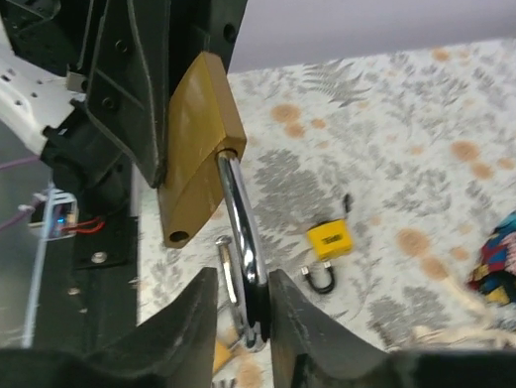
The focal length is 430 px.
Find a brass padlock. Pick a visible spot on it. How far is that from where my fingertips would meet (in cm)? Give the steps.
Where the fingertips would meet: at (243, 277), depth ≈ 14.9 cm
Brass padlock: at (205, 122), depth ≈ 15.7 cm
Forward = object depth − fingertip depth = 15.7 − 14.9 = 0.8 cm
Right of the fingertips ≈ -1.4 cm
Down from the fingertips ≈ -5.6 cm
Straight-line distance = √(forward² + right² + down²) = √(0.8² + (-1.4)² + (-5.6)²) = 5.8 cm
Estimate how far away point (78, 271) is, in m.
0.52
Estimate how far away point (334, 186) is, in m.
0.58
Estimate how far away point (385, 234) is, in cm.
52.9
